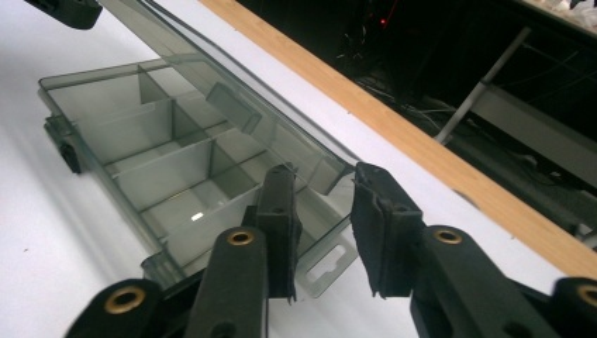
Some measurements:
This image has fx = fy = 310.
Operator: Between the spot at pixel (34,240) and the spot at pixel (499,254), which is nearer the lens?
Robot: The spot at pixel (34,240)
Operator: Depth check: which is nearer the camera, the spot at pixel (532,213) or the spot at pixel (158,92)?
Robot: The spot at pixel (158,92)
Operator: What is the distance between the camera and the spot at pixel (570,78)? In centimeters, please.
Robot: 132.5 centimeters
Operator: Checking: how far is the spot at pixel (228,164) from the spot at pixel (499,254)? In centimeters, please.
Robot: 24.0 centimeters
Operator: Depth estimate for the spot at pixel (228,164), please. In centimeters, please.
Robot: 19.9 centimeters
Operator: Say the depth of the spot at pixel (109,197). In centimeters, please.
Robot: 20.0 centimeters
